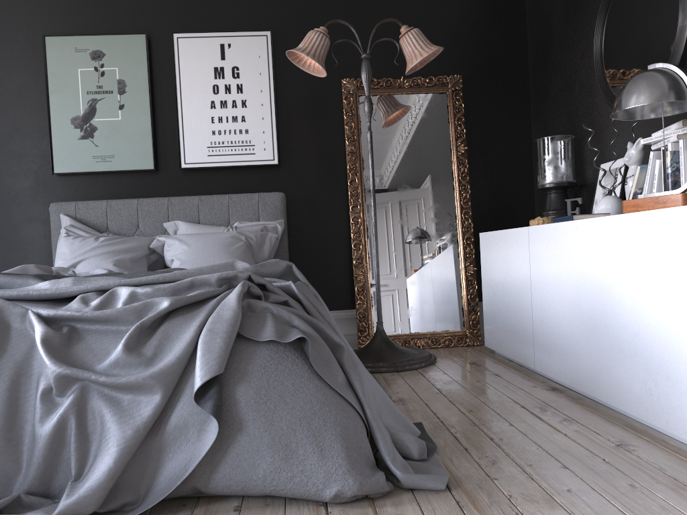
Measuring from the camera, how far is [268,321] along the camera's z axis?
214 centimetres

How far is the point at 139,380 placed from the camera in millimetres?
1896

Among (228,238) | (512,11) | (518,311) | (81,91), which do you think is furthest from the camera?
(512,11)

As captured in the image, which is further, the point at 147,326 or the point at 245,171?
the point at 245,171

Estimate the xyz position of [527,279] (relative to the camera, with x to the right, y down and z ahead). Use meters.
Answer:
(1.09, 0.06, 3.52)

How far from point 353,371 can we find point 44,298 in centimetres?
125

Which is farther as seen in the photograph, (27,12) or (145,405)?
(27,12)

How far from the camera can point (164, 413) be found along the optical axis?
193 centimetres

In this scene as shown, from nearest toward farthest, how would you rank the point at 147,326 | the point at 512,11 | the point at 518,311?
the point at 147,326 → the point at 518,311 → the point at 512,11

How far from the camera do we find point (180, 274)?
95.0 inches

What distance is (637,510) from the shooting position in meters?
1.71

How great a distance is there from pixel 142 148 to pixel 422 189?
7.32ft

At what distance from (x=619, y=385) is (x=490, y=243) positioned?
173cm

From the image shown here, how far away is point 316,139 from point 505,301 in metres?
2.01

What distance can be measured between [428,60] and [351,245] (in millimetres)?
1490

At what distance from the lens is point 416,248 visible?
187 inches

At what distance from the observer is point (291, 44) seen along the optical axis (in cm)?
478

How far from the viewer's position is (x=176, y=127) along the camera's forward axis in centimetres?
472

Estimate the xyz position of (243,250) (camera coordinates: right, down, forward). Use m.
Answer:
(-0.69, -0.13, 4.11)

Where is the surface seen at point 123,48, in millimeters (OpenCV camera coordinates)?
(-1710, -1719, 4630)

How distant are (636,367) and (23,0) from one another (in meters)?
4.94

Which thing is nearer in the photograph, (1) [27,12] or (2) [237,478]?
(2) [237,478]

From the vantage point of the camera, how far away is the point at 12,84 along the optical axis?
4618mm
